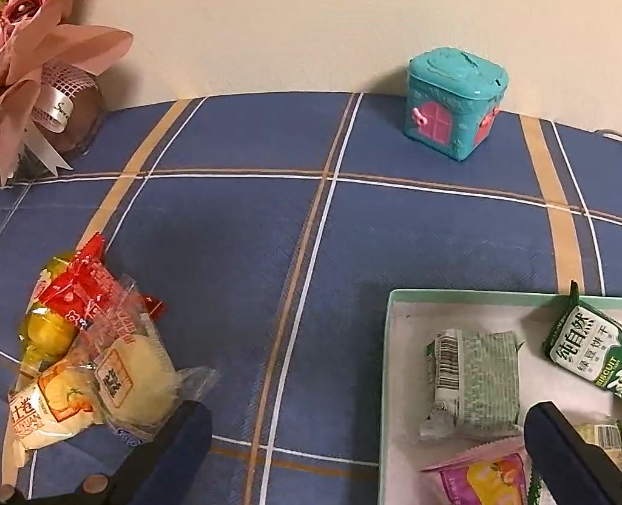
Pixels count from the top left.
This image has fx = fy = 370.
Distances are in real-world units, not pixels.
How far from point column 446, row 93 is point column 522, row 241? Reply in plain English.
Measured point to point, point column 522, row 241 and point column 446, row 93 are 140 mm apart.
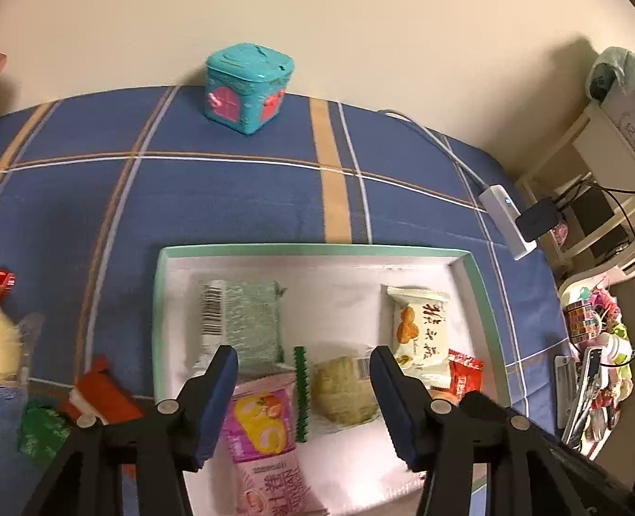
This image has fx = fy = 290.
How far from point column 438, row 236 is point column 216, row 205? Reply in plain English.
Measured point to point, point column 216, row 205 and point column 438, row 236 are 242 mm apart.
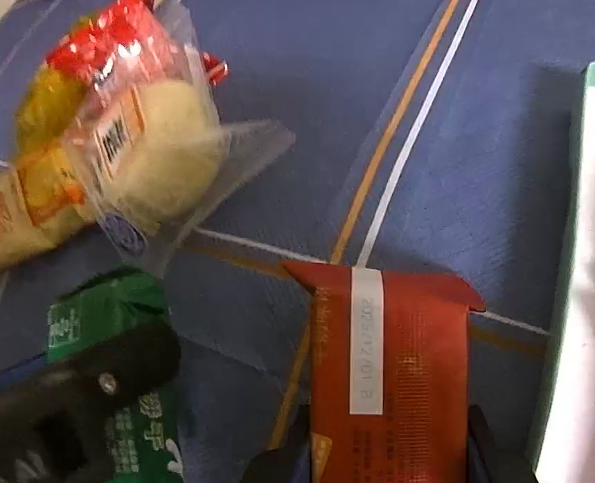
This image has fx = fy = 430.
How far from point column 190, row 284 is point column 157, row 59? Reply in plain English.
Measured point to point, point column 157, row 59 and point column 190, row 284 are 90 mm apart.
